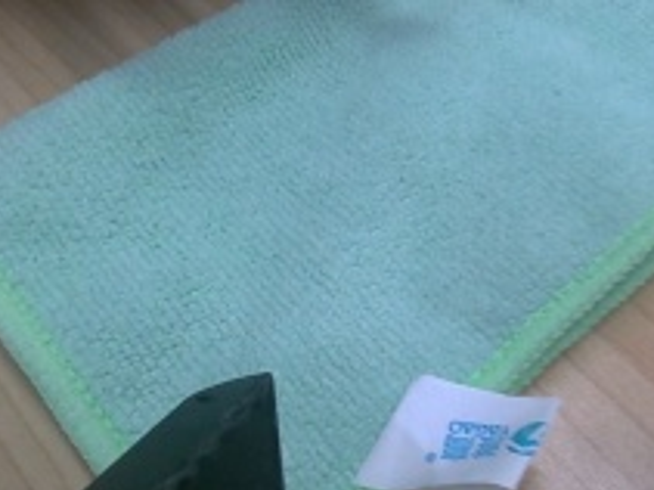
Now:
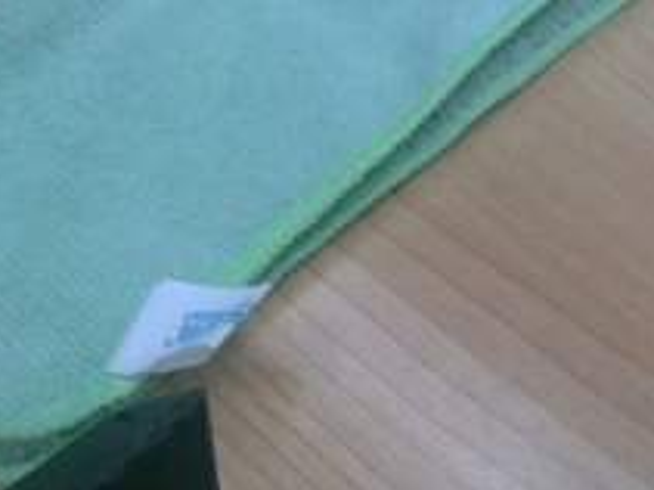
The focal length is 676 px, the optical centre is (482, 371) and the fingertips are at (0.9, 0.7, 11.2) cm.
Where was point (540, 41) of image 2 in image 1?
out of view
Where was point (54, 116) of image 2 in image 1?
[286, 153]
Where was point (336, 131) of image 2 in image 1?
[610, 196]
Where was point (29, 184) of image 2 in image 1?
[261, 235]
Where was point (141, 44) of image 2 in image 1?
[379, 73]
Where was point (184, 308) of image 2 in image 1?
[448, 414]
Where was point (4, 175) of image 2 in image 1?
[234, 221]
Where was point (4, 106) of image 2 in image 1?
[233, 139]
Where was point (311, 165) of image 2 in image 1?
[584, 237]
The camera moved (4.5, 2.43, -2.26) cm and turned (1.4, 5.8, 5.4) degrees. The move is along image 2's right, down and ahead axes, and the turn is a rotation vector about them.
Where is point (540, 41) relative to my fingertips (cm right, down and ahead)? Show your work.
Same point in image 1: out of view, so can't triangulate
Depth ≈ 19.5 cm
Right of the camera = (x − centre x) × depth ÷ focal length = (540 − 482) × 19.5 ÷ 676 = 1.7 cm
Down from the camera = (y − centre y) × depth ÷ focal length = (41 − 371) × 19.5 ÷ 676 = -9.5 cm
Offset = (right, down, depth) − fingertips = (1.7, -9.5, 19.5) − (0.9, 0.7, 11.2) = (0.8, -10.2, 8.3) cm
Between the fingers? no
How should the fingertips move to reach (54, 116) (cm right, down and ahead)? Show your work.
Same point in image 1: (286, 153)
Lens distortion: small
With the camera's turn undone = (286, 153) rotated by (-1.4, -5.8, -5.4) degrees = (191, 187)
Disparity in x = 191 − 54 = 137 px
Pixels from centre = 191 − 482 = -291 px
Depth = (focal length × move right − pixels from centre × move ahead) ÷ disparity = (676 × 4.5 − (-291) × (-2.26)) ÷ 137 = (3042 − 657.66) ÷ 137 = 2384.34 ÷ 137 = 17.4 cm
Right of the camera = (x − centre x) × depth ÷ focal length = (54 − 482) × 17.4 ÷ 676 = -11.0 cm
Down from the camera = (y − centre y) × depth ÷ focal length = (116 − 371) × 17.4 ÷ 676 = -6.6 cm
Offset = (right, down, depth) − fingertips = (-11.0, -6.6, 17.4) − (0.9, 0.7, 11.2) = (-11.9, -7.3, 6.2) cm
Between the fingers? no
